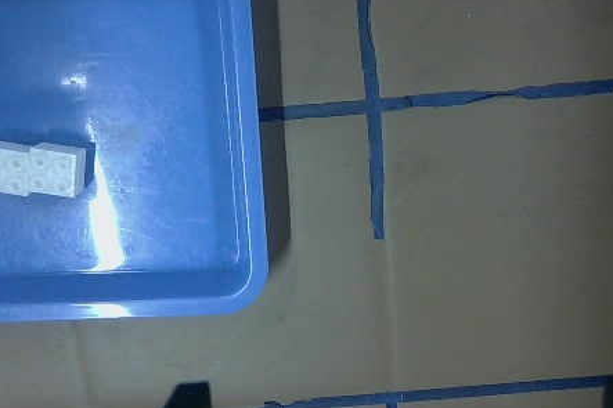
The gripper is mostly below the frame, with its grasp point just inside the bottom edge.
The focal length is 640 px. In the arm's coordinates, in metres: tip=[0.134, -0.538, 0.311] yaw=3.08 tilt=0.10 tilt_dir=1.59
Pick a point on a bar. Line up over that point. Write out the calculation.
Bar: pixel (36, 169)
Going straight down, the gripper lands at: (369, 159)
Offset right in the picture ≈ -0.232 m
Offset up in the picture ≈ 0.002 m
Picture right, in the arm's axes = (cos(yaw), sin(yaw)) = (cos(3.08), sin(3.08)) = (-0.998, 0.062)
Picture up, in the arm's axes = (-sin(yaw), cos(yaw)) = (-0.062, -0.998)
Move = offset right * picture right + offset up * picture up = -0.232 * (-0.998, 0.062) + 0.002 * (-0.062, -0.998) = (0.231, -0.016) m
Goal = tip + move = (0.134, -0.538) + (0.231, -0.016) = (0.365, -0.554) m
Length of the move = sqrt(0.231^2 + (-0.016)^2) = 0.232 m
Already lined up (within 0.02 m)? 0.232 >= 0.02, so no
